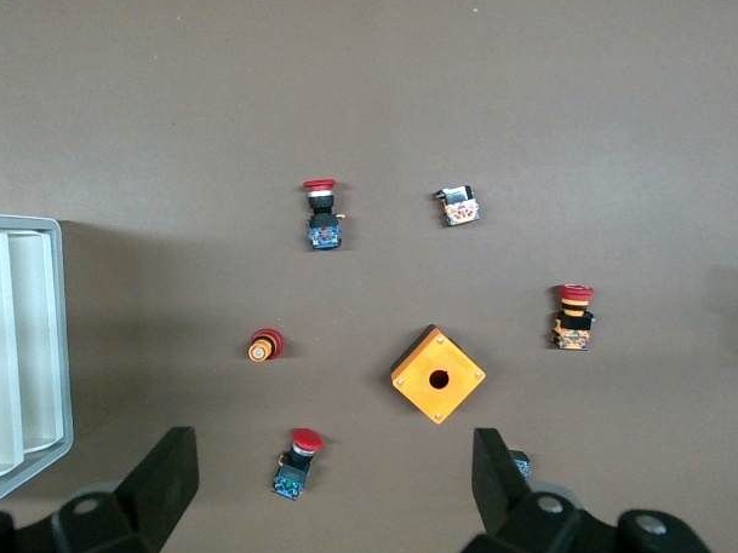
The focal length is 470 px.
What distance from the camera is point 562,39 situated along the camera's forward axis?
1.761ft

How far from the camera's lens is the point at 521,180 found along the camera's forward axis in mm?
550

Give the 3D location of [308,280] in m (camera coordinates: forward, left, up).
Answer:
(0.562, 0.072, -0.005)

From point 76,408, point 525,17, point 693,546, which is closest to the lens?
point 693,546

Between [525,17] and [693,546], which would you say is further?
[525,17]

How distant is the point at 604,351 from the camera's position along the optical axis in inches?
22.31

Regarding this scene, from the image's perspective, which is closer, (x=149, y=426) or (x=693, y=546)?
(x=693, y=546)

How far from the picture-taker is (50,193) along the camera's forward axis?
0.556 meters

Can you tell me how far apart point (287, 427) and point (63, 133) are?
43.8 cm

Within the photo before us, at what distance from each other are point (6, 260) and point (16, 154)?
15.1cm

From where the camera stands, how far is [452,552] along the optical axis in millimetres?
590

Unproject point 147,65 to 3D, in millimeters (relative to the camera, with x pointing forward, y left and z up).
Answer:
(543, 255, 243)

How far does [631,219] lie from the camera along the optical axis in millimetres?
554

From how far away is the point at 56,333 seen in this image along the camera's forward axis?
55.4 centimetres

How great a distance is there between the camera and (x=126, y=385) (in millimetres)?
575

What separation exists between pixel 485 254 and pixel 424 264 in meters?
0.073

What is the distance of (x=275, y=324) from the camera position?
567 mm

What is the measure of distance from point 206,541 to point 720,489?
655 mm

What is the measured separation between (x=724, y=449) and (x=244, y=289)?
24.74 inches

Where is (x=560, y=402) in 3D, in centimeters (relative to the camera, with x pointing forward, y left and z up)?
(57.2, -23.7, -15.6)

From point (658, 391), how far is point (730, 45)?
414mm

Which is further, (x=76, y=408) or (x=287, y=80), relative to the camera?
(x=76, y=408)

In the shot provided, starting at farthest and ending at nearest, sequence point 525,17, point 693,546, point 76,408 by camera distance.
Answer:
point 76,408
point 525,17
point 693,546
